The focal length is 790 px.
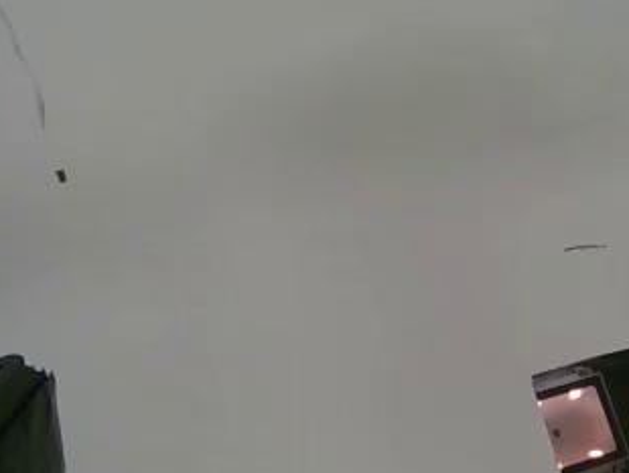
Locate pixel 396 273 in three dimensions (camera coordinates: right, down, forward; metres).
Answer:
(0.040, 0.018, 0.381)

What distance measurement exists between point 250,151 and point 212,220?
0.040 metres

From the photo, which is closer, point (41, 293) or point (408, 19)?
point (41, 293)

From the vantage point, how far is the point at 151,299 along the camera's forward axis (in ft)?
1.206

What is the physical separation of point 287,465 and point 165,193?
13.9 centimetres

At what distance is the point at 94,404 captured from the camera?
0.349m

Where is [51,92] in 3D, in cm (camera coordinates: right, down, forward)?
(-12.4, -6.8, 39.9)

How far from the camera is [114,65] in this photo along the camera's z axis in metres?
0.407

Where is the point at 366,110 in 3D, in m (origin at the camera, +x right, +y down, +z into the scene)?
(0.027, -0.063, 0.410)

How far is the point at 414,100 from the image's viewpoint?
0.414 m

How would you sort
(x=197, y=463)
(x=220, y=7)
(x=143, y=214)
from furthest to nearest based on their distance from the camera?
(x=220, y=7) > (x=143, y=214) > (x=197, y=463)

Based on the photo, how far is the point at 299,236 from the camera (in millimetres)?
384

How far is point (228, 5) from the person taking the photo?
16.69 inches

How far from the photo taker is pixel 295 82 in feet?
1.352

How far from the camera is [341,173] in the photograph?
0.397 metres

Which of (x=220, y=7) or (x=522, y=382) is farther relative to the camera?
(x=220, y=7)

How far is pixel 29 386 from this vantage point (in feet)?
0.363

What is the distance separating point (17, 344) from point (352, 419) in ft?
0.492

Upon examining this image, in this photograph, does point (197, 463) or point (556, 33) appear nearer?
point (197, 463)

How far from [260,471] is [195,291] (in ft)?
0.287

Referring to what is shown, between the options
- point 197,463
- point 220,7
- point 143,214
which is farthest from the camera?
point 220,7

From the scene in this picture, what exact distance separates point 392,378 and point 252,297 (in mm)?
75

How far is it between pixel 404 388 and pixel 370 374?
0.017m
